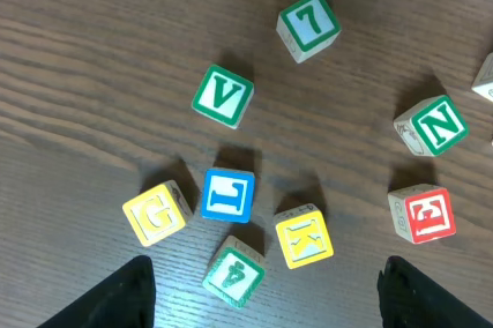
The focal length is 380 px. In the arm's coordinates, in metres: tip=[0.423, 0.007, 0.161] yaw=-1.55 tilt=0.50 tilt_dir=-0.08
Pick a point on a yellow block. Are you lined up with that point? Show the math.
Yellow block: pixel (301, 231)
Going straight down, the gripper lands at: (250, 209)
Error right in the picture ≈ 0.032 m
Error up in the picture ≈ -0.014 m
Picture right, in the arm's axes = (cos(yaw), sin(yaw)) = (cos(-1.55), sin(-1.55)) = (0.021, -1.000)
Picture up, in the arm's axes = (-sin(yaw), cos(yaw)) = (1.000, 0.021)
Move = error right × picture right + error up × picture up = 0.032 × (0.021, -1.000) + (-0.014) × (1.000, 0.021) = (-0.013, -0.032) m
Target = tip + move = (0.423, 0.007) + (-0.013, -0.032) = (0.410, -0.025) m
Length of the move = √((-0.013)² + (-0.032)²) = 0.035 m
Lined up (within 0.02 m)? 0.035 ≥ 0.02, so no
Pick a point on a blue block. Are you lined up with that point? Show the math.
Blue block: pixel (228, 199)
Going straight down, the gripper lands at: (250, 209)
Error right in the picture ≈ -0.015 m
Error up in the picture ≈ 0.006 m
Picture right, in the arm's axes = (cos(yaw), sin(yaw)) = (cos(-1.55), sin(-1.55)) = (0.021, -1.000)
Picture up, in the arm's axes = (-sin(yaw), cos(yaw)) = (1.000, 0.021)
Move = error right × picture right + error up × picture up = -0.015 × (0.021, -1.000) + 0.006 × (1.000, 0.021) = (0.006, 0.015) m
Target = tip + move = (0.423, 0.007) + (0.006, 0.015) = (0.429, 0.022) m
Length of the move = √(0.006² + 0.015²) = 0.016 m
Lined up (within 0.02 m)? 0.016 < 0.02, so yes
